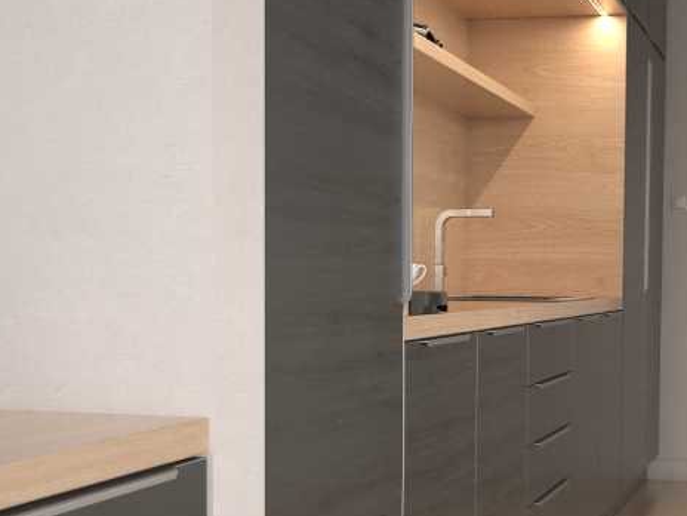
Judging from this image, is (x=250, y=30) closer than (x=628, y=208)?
Yes

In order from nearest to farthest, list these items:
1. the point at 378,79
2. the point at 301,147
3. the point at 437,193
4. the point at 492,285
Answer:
the point at 301,147 → the point at 378,79 → the point at 437,193 → the point at 492,285

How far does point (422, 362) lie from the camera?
7.87ft

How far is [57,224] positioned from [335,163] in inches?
18.6

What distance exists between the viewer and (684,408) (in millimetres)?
5837

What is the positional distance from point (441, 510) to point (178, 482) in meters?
1.10

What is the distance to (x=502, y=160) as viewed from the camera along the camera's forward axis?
490 centimetres

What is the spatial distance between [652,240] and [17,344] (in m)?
4.21

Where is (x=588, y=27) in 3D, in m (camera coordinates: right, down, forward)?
(0.89, -0.84, 4.80)

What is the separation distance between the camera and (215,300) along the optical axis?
63.0 inches

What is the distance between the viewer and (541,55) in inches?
191

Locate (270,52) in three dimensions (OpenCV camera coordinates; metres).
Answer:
(-0.09, -0.27, 1.76)

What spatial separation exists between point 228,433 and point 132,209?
11.6 inches

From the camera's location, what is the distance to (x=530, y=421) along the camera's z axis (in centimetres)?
327

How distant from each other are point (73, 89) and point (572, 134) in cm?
337

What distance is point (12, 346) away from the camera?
169 centimetres

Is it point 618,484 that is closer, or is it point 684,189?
point 618,484

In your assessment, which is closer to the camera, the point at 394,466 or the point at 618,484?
the point at 394,466

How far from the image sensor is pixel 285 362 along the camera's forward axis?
180 cm

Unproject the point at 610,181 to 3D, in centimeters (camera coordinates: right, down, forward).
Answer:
(97, -28, 476)

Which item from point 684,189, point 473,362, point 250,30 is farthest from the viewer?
point 684,189

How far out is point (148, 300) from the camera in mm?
1624

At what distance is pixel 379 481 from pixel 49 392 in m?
0.69
